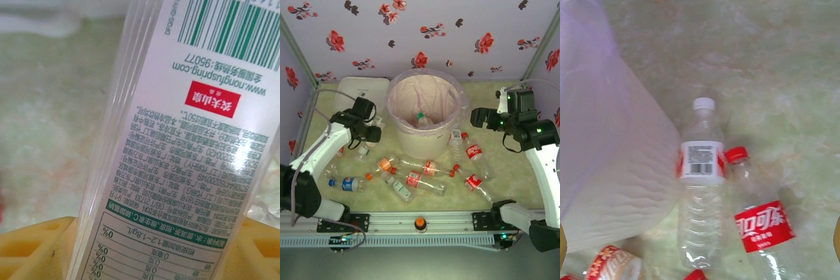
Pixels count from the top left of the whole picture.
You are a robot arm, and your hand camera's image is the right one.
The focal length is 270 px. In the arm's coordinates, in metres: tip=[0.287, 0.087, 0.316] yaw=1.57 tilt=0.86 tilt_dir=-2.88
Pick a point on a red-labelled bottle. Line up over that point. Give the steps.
Red-labelled bottle: pixel (761, 226)
Spot straight below the gripper: (760, 233)
Gap right in the image ~ 0.002 m
Gap up in the image ~ 0.008 m
Image right, in the arm's axes = (cos(yaw), sin(yaw)) = (cos(1.57), sin(1.57)) = (0.001, 1.000)
Image up, in the arm's axes = (-sin(yaw), cos(yaw)) = (-1.000, 0.001)
Move = gap right * image right + gap up * image up = 0.002 * (0.001, 1.000) + 0.008 * (-1.000, 0.001) = (-0.008, 0.002) m
Target = tip + move = (0.287, 0.087) + (-0.008, 0.002) = (0.279, 0.089) m
Distance to move = sqrt((-0.008)**2 + 0.002**2) = 0.008 m
Lined up to begin with (within 0.02 m)? 0.008 < 0.02, so yes
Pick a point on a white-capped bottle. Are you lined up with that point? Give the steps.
White-capped bottle: pixel (700, 188)
Spot straight below the gripper: (760, 233)
Gap right in the image ~ -0.075 m
Gap up in the image ~ 0.059 m
Image right, in the arm's axes = (cos(yaw), sin(yaw)) = (cos(1.57), sin(1.57)) = (0.001, 1.000)
Image up, in the arm's axes = (-sin(yaw), cos(yaw)) = (-1.000, 0.001)
Move = gap right * image right + gap up * image up = -0.075 * (0.001, 1.000) + 0.059 * (-1.000, 0.001) = (-0.059, -0.075) m
Target = tip + move = (0.287, 0.087) + (-0.059, -0.075) = (0.228, 0.012) m
Distance to move = sqrt((-0.059)**2 + (-0.075)**2) = 0.095 m
Lined up (within 0.02 m)? 0.095 >= 0.02, so no
